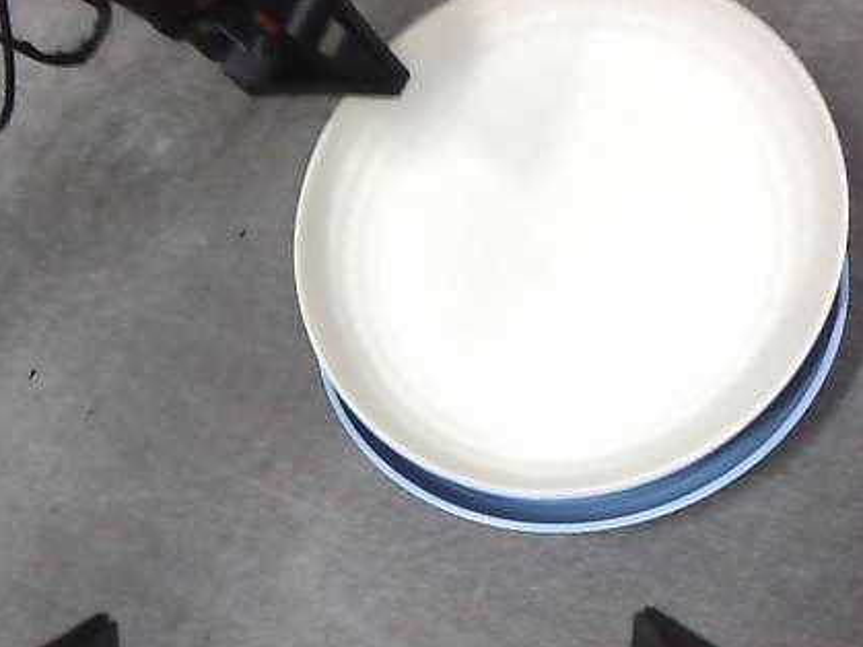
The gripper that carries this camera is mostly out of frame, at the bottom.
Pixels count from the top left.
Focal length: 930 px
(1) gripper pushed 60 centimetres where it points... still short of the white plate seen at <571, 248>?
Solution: No.
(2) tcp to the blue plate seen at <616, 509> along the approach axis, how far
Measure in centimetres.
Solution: 18.9 centimetres.
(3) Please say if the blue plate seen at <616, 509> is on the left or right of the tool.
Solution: Right.
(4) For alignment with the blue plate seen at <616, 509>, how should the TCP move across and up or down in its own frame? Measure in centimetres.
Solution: 8.5 centimetres to the right, 7.6 centimetres down.
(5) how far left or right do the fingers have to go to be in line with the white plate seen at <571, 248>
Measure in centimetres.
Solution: 7.7 centimetres to the right.
